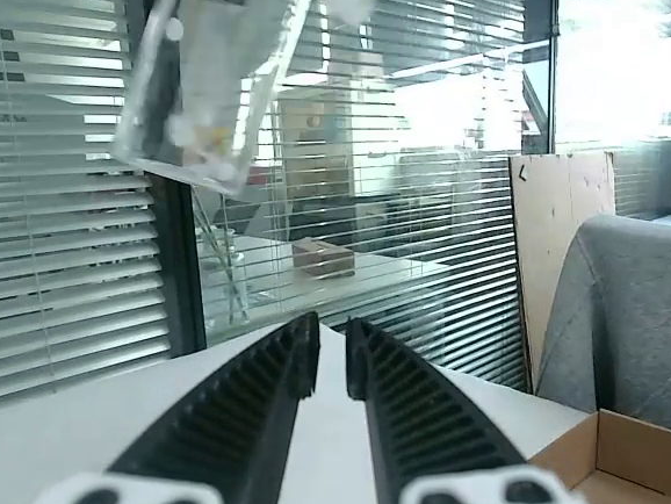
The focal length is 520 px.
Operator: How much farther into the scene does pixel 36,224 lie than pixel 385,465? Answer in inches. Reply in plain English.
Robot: Pixel 36,224 is farther from the camera than pixel 385,465 by 24.6in.
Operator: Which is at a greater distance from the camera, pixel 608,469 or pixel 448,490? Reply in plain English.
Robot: Checking pixel 608,469 against pixel 448,490, the farther from the camera turns out to be pixel 608,469.
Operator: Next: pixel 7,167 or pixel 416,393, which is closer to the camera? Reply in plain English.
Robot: Weighing pixel 7,167 against pixel 416,393 for camera distance, the nearer is pixel 416,393.
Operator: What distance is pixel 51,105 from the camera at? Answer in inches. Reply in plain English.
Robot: Pixel 51,105 is at a depth of 28.1in.
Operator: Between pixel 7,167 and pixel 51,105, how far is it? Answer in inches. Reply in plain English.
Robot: The estimated distance from pixel 7,167 to pixel 51,105 is 4.0in.
